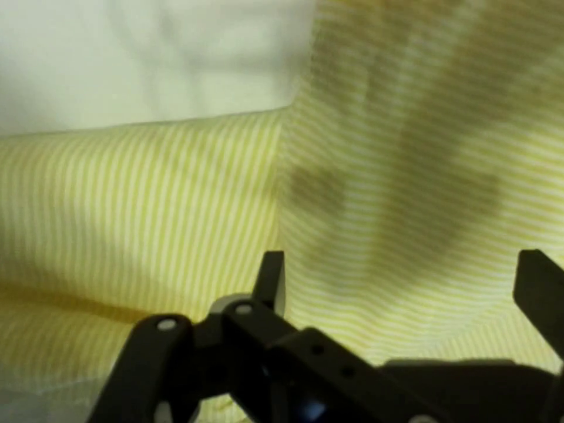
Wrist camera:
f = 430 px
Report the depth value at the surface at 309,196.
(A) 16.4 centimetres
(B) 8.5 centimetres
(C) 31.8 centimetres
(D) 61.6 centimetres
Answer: C
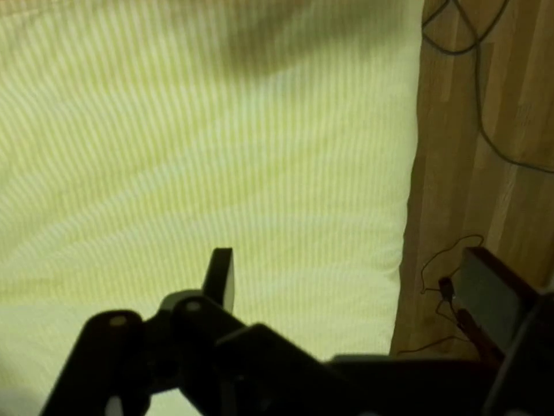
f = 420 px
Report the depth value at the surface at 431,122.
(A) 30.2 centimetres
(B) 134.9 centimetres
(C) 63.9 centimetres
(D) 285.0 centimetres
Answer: B
